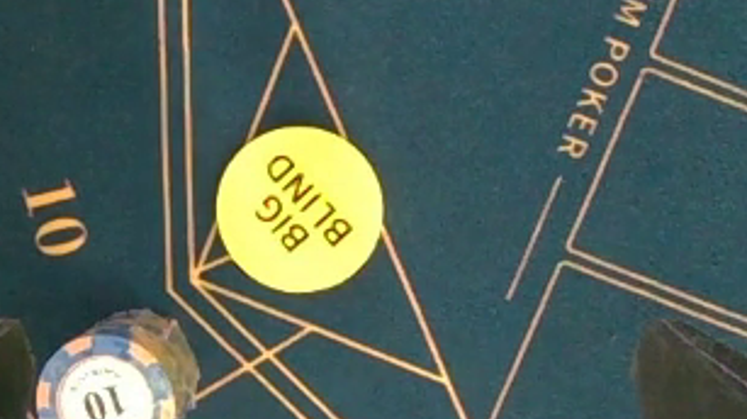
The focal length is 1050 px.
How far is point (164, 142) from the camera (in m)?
0.322
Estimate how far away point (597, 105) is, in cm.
31.4
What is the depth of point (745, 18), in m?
0.309
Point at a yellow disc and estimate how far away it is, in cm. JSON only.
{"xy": [300, 193], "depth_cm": 31.6}
